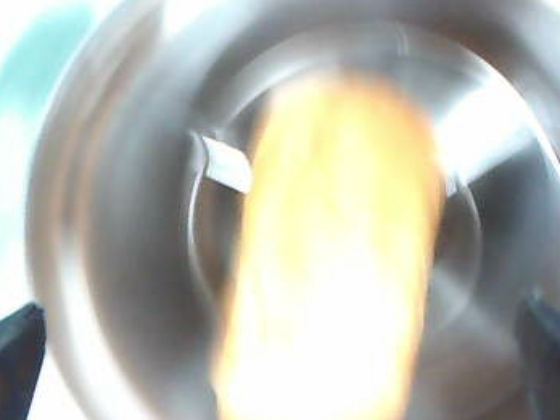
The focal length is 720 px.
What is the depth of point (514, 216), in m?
0.21
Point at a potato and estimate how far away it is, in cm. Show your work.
Pixel: (329, 266)
Edge pixels: (231, 257), (426, 297)
Apparent span = √((426 − 231)² + (297 − 257)²) = 199 px
Actual span ≈ 4.8 cm
Distance = focal length × actual span / apparent span = 720 × 4.8 / 199 = 17.4 cm
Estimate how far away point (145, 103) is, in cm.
18.4
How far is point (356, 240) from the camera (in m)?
0.17
